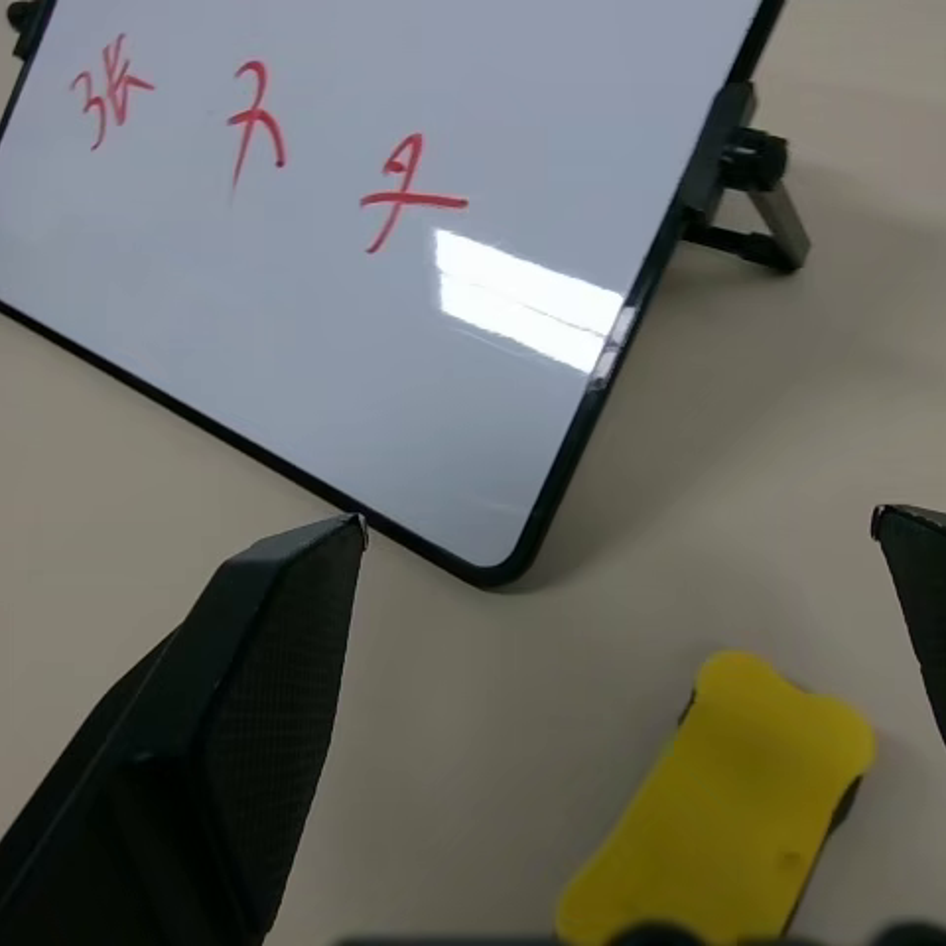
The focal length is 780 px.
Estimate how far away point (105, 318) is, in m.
0.254
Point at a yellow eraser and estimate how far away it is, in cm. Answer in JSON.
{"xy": [726, 816], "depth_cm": 14.7}
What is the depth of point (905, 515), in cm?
10.1
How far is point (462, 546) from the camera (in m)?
0.196
